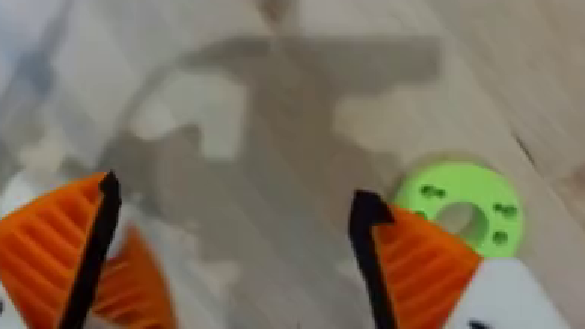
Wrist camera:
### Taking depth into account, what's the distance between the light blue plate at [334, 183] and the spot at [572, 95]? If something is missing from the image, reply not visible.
not visible

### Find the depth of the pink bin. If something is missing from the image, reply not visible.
not visible

### Is there a disc in this image? Yes or no?
Yes

